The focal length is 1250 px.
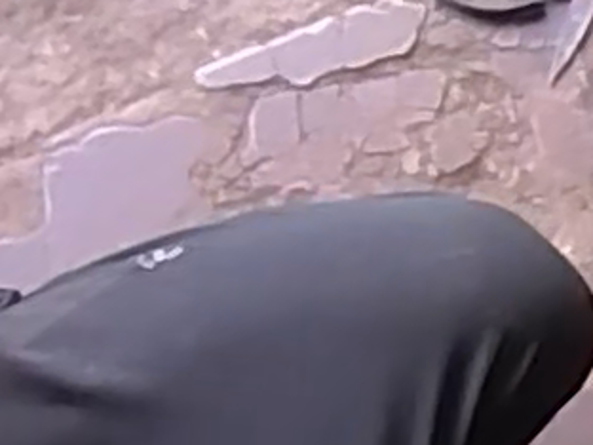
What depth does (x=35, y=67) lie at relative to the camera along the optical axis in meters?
0.979

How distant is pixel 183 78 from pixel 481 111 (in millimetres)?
221

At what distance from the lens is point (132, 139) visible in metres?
0.919

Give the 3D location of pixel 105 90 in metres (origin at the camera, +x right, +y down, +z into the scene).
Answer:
(-0.136, -0.097, 0.950)

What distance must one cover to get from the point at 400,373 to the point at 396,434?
0.023 metres

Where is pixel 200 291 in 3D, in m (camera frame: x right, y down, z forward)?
(-0.037, 0.028, 0.515)

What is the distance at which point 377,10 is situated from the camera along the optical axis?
94.4 cm

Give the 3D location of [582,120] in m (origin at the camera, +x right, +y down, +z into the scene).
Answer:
(0.203, -0.073, 0.871)

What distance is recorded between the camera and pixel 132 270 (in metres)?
0.532

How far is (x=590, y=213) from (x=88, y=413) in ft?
1.482

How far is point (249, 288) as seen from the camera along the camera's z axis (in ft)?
1.676

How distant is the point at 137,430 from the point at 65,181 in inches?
17.55

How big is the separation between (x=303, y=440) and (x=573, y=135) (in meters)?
0.455

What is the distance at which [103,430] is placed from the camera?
1.616 feet

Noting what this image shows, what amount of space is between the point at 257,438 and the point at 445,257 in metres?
0.103

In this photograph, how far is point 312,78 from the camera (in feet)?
3.018

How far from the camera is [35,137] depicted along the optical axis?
934 millimetres

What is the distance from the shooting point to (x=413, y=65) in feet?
2.994
